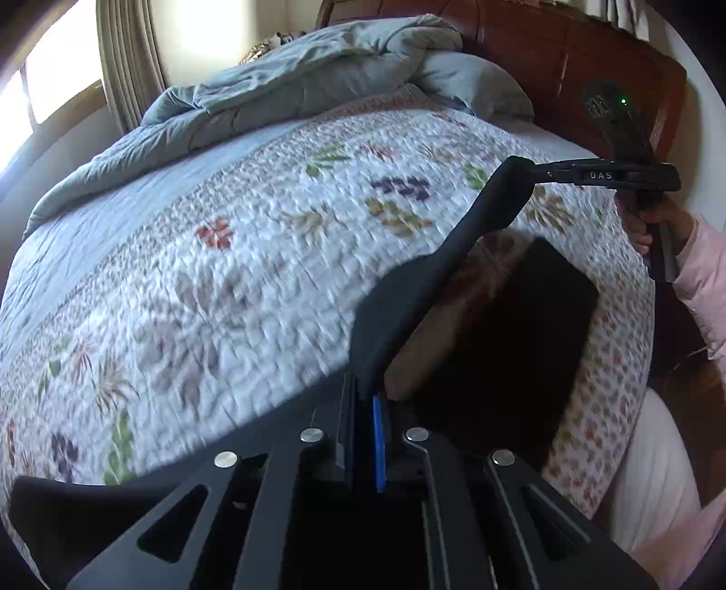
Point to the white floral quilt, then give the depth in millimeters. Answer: 254,254, 312 mm
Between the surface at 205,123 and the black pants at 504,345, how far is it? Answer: 831 mm
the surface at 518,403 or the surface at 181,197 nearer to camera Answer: the surface at 518,403
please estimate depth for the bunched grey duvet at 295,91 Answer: 536 mm
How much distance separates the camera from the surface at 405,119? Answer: 533 mm
